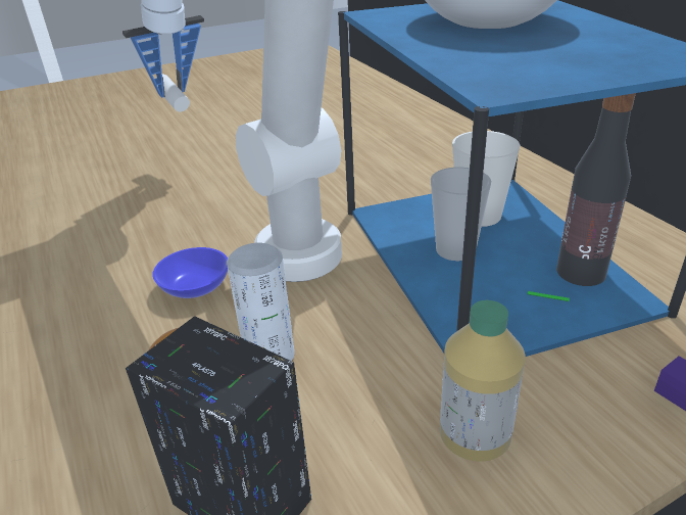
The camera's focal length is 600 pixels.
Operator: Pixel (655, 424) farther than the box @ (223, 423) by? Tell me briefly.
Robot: Around 0.174m, I think.
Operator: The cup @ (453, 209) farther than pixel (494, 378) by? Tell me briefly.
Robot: Around 0.251m, I think.
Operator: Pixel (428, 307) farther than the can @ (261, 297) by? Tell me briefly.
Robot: Around 0.125m, I think.
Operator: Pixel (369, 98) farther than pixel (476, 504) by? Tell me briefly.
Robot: Around 0.815m, I think.
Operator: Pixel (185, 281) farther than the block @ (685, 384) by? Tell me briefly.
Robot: Around 0.219m, I think.
